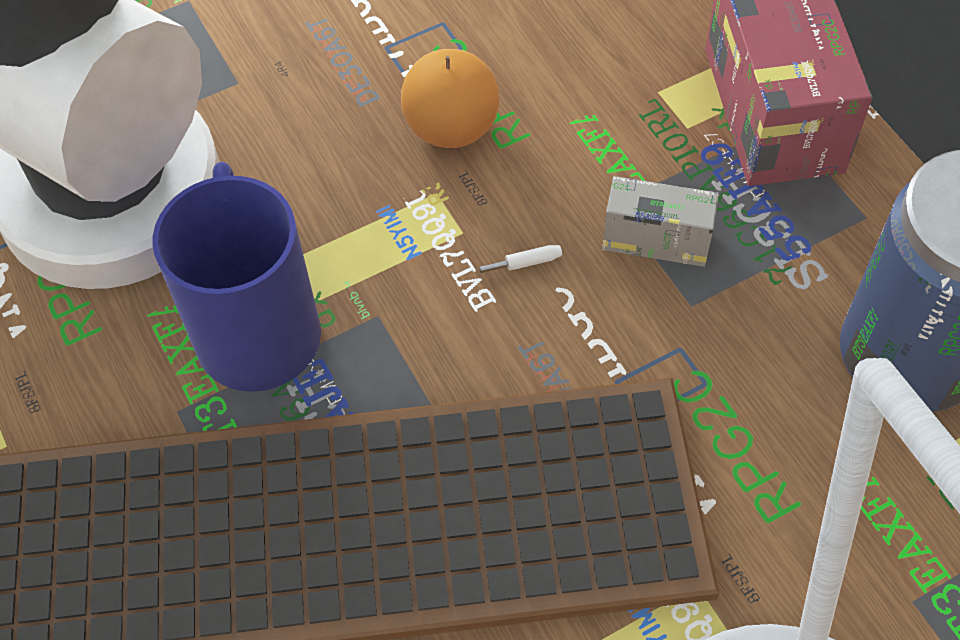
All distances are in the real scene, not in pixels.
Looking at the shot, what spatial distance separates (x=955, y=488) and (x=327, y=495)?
1.365ft

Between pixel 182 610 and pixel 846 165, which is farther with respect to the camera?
pixel 846 165

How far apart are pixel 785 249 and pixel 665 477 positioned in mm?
184

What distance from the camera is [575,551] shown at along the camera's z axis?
705 mm

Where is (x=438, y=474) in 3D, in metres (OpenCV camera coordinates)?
(-0.023, 0.086, 0.733)

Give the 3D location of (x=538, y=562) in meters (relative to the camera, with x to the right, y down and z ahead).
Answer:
(0.031, 0.129, 0.706)

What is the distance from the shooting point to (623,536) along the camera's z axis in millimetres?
712

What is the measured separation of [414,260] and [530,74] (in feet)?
0.55

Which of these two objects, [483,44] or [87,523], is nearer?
[87,523]

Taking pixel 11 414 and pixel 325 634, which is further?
pixel 11 414

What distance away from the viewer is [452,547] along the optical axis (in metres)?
0.71

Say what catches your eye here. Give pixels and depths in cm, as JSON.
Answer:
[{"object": "keyboard", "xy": [360, 523], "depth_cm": 71.6}, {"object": "mug", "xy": [232, 252], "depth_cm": 77.9}]

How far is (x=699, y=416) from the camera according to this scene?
0.76 m

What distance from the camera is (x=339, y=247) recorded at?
0.83 metres

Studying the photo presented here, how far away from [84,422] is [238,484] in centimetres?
11.0

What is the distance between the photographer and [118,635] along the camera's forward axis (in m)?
0.69

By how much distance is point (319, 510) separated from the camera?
0.72 meters

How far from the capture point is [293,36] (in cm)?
91.9
